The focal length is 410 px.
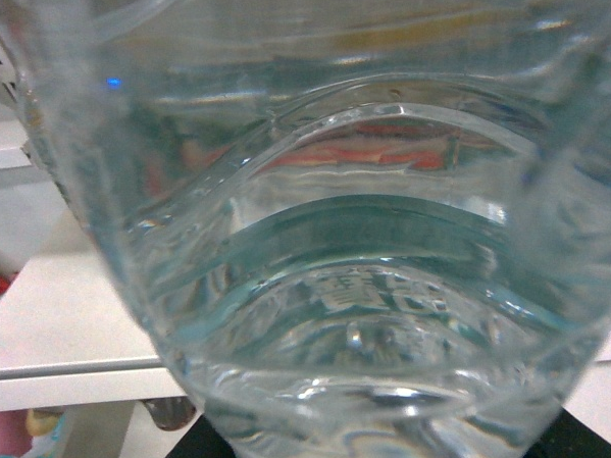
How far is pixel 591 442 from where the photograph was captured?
0.062 m

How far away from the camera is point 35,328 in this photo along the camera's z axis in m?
0.356

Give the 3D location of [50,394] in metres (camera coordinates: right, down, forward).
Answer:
(-0.199, 0.129, 0.325)

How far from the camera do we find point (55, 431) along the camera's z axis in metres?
0.511

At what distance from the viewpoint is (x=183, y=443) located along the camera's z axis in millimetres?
77

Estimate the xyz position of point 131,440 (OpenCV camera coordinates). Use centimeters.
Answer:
(-23.9, 29.0, 56.5)

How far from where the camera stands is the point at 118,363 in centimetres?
32.0

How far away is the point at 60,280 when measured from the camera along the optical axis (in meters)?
0.401

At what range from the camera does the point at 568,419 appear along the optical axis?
2.63 inches

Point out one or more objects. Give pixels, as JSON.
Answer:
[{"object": "clear ribbed water bottle", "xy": [345, 234]}]

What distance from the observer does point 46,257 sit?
0.430 meters
